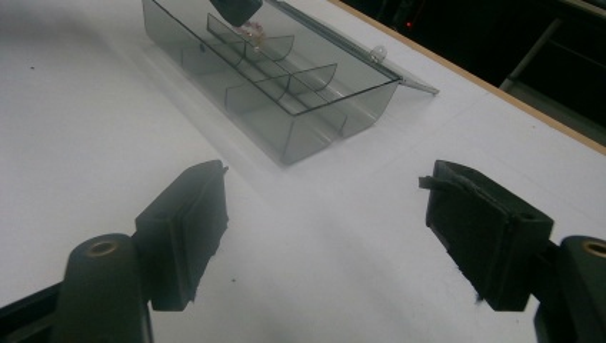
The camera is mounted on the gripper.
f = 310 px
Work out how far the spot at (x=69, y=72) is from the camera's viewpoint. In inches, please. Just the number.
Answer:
8.6
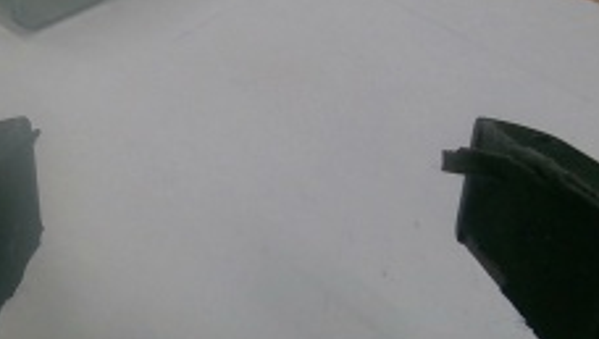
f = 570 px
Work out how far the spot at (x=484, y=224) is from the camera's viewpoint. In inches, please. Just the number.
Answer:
4.0
